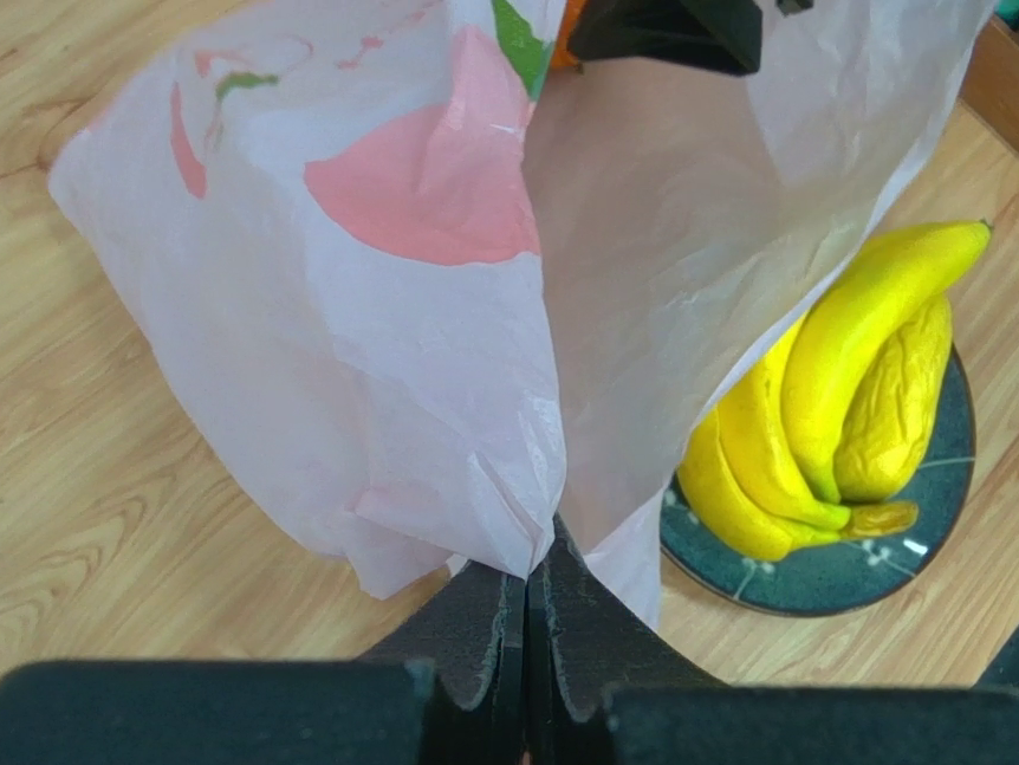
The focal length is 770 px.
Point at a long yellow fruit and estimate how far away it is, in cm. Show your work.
Position in the image: (913, 261)
Endpoints: (795, 457), (928, 224)
Size in pixels = √((928 − 795)² + (457 − 224)²) = 268 px
Physical size ≈ 13.2 cm
Distance = focal length × physical size / size in pixels = 770 × 13.2 / 268 = 37.9 cm
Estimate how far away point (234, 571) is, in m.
0.374
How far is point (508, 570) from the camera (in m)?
0.112
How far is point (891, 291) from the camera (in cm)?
35.5
